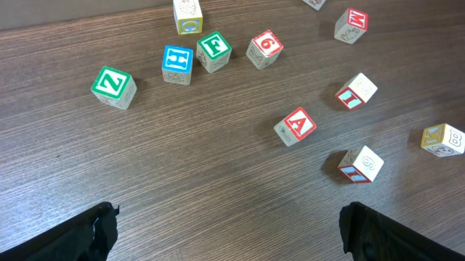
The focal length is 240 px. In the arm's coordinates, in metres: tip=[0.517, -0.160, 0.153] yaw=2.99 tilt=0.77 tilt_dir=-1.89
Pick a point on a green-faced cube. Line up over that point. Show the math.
Green-faced cube: at (213, 48)
Spot straight below the gripper: (207, 207)
Error right in the picture ~ -0.001 m
Error up in the picture ~ 0.173 m
Picture right, in the arm's axes = (cos(yaw), sin(yaw)) = (cos(2.99), sin(2.99)) = (-0.989, 0.151)
Picture up, in the arm's axes = (-sin(yaw), cos(yaw)) = (-0.151, -0.989)
Move = error right * picture right + error up * picture up = -0.001 * (-0.989, 0.151) + 0.173 * (-0.151, -0.989) = (-0.025, -0.171) m
New position = tip + move = (0.517, -0.160) + (-0.025, -0.171) = (0.492, -0.331) m
Distance to move = sqrt((-0.025)**2 + (-0.171)**2) = 0.173 m
Lined up already (within 0.02 m)? 0.173 >= 0.02, so no
